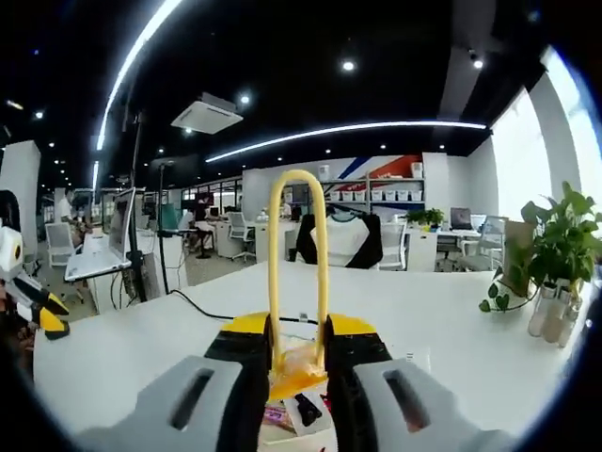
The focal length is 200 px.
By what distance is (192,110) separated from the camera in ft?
7.41

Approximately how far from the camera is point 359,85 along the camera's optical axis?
7.535ft

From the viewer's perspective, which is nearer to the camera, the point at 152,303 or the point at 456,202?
the point at 152,303

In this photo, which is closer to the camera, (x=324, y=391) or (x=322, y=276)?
(x=322, y=276)

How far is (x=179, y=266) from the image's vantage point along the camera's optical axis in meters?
1.70

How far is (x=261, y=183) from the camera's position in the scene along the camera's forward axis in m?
5.47

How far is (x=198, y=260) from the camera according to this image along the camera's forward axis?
11.845ft

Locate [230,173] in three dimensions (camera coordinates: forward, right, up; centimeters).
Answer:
(545.0, -197.5, 149.1)

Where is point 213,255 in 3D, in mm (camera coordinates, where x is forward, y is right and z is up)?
(4106, -1903, -694)

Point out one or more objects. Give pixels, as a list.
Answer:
- plant [554,241]
- container [299,414]

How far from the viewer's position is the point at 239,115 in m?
2.82

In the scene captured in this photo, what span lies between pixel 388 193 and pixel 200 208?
4.51 metres

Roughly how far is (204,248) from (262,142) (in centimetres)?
270.8

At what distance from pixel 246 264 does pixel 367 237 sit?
2953mm

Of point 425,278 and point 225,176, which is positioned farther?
point 225,176

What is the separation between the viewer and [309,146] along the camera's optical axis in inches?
192.73

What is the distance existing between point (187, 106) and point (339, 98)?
2.38 metres

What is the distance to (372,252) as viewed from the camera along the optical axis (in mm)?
927
